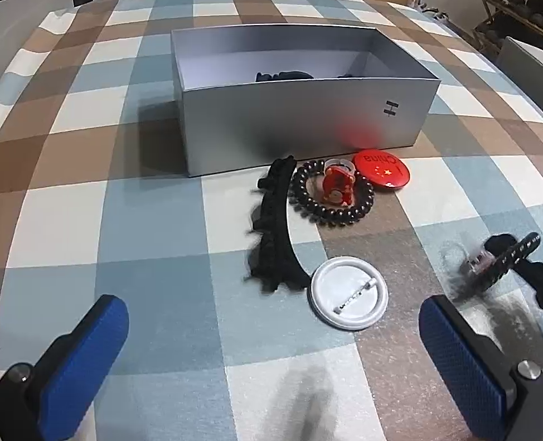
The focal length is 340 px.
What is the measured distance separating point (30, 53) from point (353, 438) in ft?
1.607

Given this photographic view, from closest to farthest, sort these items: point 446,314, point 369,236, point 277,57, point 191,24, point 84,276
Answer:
point 446,314 < point 84,276 < point 369,236 < point 277,57 < point 191,24

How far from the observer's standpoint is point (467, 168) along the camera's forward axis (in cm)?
25.1

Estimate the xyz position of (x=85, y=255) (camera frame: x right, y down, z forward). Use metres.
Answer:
(-0.103, 0.021, 0.170)

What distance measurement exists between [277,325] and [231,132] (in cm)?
11.4

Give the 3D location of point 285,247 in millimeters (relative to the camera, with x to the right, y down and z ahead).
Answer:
(7, 14, 178)

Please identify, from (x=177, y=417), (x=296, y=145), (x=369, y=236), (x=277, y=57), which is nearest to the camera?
(x=177, y=417)

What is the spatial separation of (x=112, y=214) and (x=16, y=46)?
0.332 metres

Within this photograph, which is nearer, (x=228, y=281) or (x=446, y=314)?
(x=446, y=314)

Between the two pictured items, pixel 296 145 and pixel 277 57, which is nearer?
pixel 296 145

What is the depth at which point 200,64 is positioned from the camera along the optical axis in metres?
0.250

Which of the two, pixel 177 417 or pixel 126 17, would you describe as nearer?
pixel 177 417

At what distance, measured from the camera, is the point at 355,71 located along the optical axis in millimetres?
293

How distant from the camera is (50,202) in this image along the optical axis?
189 millimetres

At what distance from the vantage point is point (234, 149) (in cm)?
20.9

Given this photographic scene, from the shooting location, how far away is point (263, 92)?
183 millimetres

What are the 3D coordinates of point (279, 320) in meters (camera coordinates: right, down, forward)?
(0.004, 0.049, 0.161)

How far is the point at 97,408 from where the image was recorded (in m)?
0.123

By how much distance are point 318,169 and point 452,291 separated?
0.377ft

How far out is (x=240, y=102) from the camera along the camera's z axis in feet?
0.606

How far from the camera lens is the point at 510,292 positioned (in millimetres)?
179

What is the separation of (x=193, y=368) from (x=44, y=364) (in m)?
0.085

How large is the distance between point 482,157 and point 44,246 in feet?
1.134
